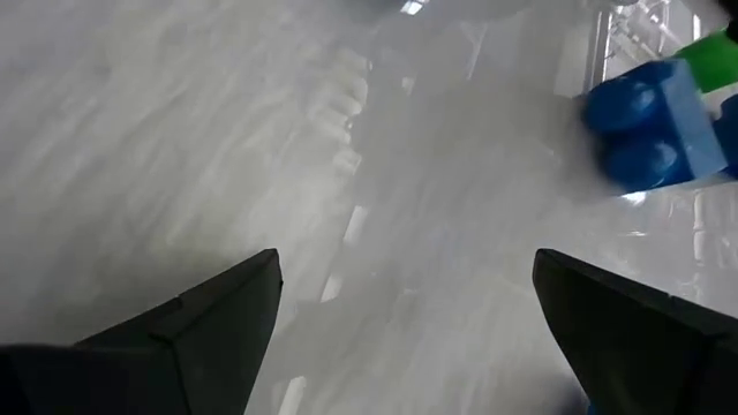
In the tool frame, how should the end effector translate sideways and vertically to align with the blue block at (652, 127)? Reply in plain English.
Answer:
The sideways and vertical offset from the gripper's axis to the blue block at (652, 127) is 133 mm to the right and 28 mm up.
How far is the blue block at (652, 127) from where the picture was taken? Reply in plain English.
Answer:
Along the camera's viewing axis, the blue block at (652, 127) is 187 mm out.
